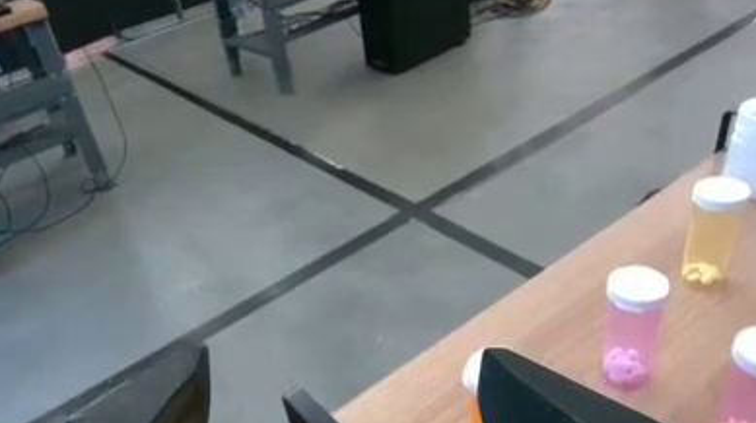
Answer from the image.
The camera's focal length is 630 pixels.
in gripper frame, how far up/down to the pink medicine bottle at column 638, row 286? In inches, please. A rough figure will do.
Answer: Down by 2 in.
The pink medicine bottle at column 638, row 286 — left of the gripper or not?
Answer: No.
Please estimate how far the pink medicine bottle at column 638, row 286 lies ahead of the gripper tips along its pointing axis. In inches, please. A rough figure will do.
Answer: 7 in.
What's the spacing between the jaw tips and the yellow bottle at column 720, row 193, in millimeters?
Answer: 327 mm.
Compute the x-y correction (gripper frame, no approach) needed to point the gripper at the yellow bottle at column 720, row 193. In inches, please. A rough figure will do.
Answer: Right by 9 in; down by 1 in.
